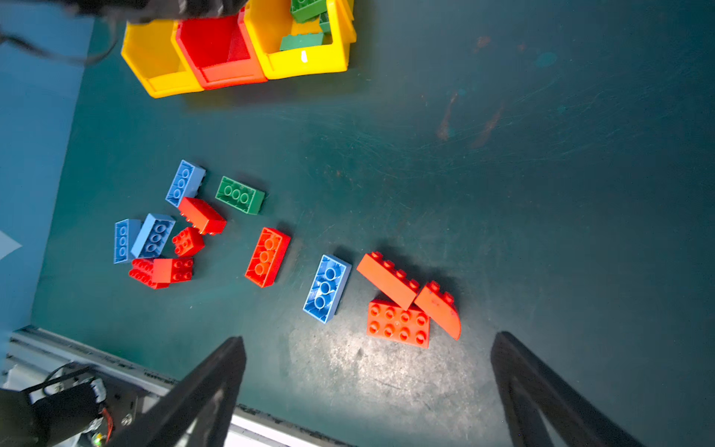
Tell me the gap between the fingertips and the red lego at (x=272, y=246). (in millimetres) Roughly is fine.
Answer:
255
Gripper needs to go left or right to reach the blue brick at (x=333, y=269)?
Answer:
left
